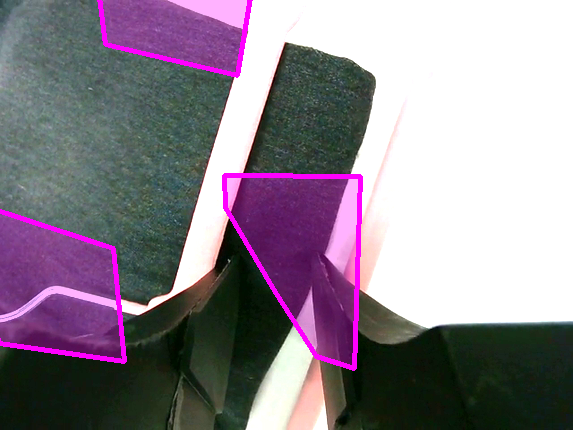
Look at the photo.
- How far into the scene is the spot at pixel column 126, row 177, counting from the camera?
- The picture puts the spot at pixel column 126, row 177 at a depth of 5.9 inches.
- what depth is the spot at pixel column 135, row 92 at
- The distance from the camera to the spot at pixel column 135, row 92 comes out to 5.9 inches.
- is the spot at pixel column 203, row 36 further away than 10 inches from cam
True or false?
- false
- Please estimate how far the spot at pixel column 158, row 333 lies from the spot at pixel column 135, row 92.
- Measured point to point, the spot at pixel column 158, row 333 and the spot at pixel column 135, row 92 are 4.8 inches apart.
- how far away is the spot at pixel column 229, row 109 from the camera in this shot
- The distance from the camera to the spot at pixel column 229, row 109 is 5.3 inches.
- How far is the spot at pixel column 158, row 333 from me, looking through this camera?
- In this image, the depth of the spot at pixel column 158, row 333 is roughly 2.5 inches.
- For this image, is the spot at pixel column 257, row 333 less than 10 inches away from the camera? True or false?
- true
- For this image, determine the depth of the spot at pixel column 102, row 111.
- The spot at pixel column 102, row 111 sits 6.2 inches from the camera.
